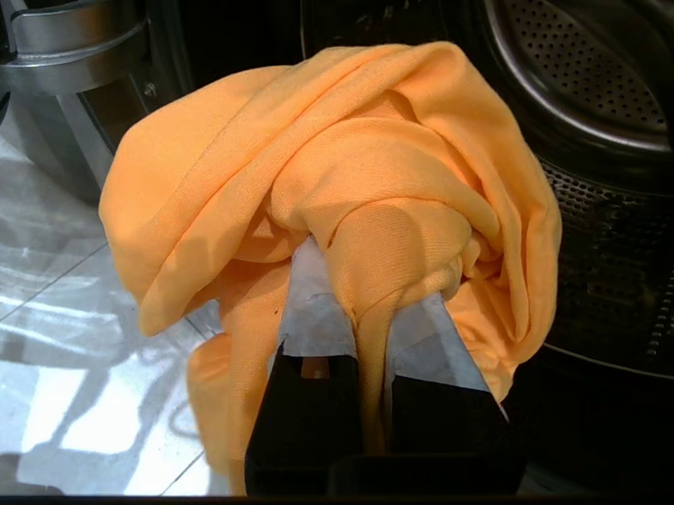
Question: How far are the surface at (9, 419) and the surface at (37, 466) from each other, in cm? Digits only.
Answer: 7.8

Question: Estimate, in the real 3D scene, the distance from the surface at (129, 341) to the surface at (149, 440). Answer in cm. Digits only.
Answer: 14.9

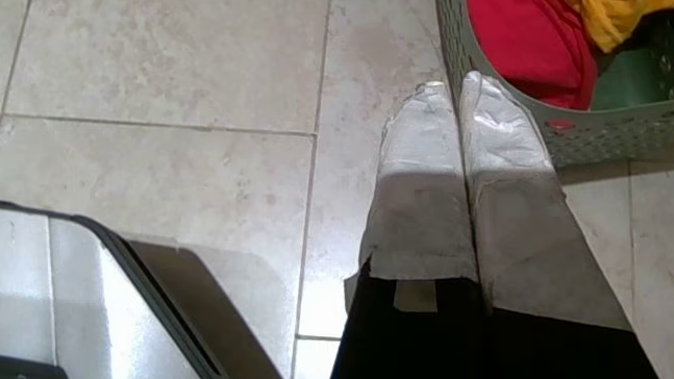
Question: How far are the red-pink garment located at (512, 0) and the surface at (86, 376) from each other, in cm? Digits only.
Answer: 45.3

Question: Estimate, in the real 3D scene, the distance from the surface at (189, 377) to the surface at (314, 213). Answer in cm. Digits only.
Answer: 29.5

